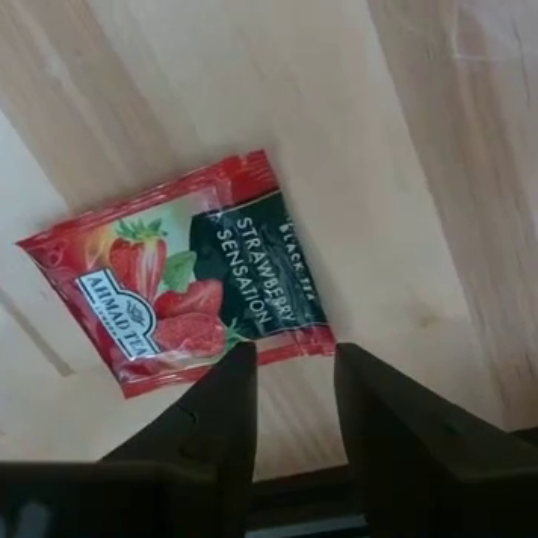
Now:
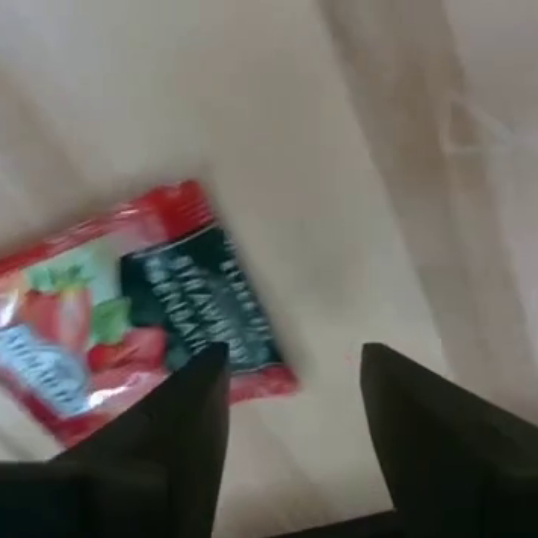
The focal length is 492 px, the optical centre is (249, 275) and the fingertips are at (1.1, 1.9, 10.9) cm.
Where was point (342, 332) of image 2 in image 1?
[376, 289]
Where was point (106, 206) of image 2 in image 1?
[187, 171]
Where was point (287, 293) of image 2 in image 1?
[331, 255]
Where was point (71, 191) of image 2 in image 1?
[160, 158]
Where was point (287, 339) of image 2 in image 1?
[329, 298]
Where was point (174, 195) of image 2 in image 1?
[243, 164]
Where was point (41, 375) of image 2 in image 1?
[116, 317]
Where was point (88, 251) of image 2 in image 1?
[168, 209]
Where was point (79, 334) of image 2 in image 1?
[152, 282]
